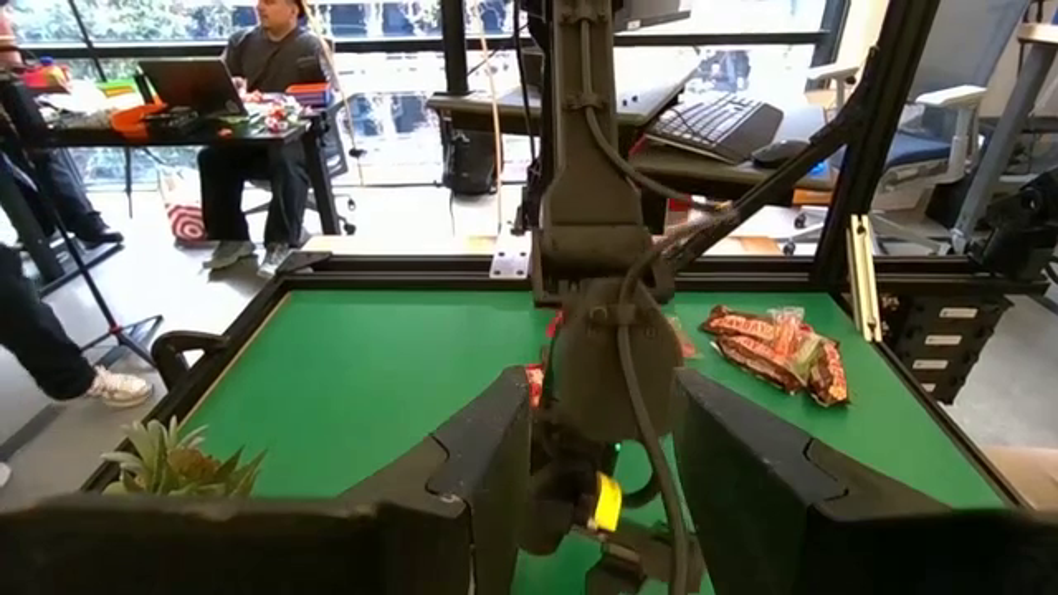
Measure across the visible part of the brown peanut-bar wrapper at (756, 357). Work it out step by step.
Actual size ~ 9.4 cm
Edge pixels: (720, 337), (801, 382)
Apparent size = sqrt((801 - 720)**2 + (382 - 337)**2) = 93 px
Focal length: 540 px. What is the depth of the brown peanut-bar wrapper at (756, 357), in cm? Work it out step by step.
Depth = focal length * actual size / apparent size = 540 * 9.4 / 93 = 54.6 cm
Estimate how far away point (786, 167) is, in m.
0.62
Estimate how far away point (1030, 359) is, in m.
1.90
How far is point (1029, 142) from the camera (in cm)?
225.6
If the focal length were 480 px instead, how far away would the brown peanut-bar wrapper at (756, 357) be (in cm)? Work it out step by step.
Depth = focal length * actual size / apparent size = 480 * 9.4 / 93 = 48.5 cm
